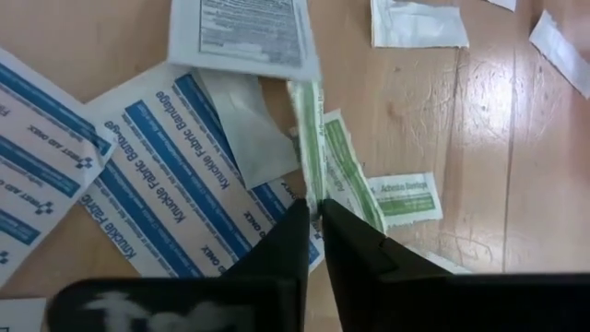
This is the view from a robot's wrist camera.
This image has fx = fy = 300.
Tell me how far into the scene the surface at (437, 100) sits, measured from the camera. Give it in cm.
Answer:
Estimated at 14.4 cm.
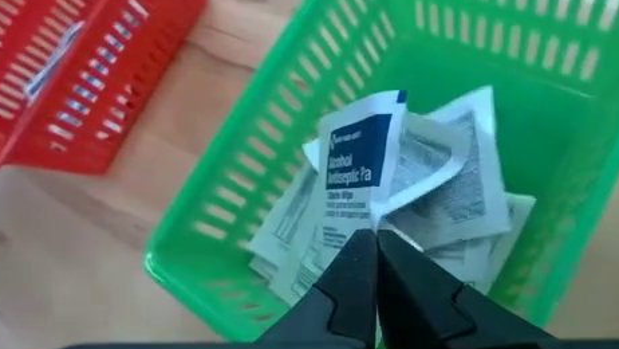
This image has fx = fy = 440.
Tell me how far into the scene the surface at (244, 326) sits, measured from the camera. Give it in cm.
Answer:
Estimated at 12.7 cm.
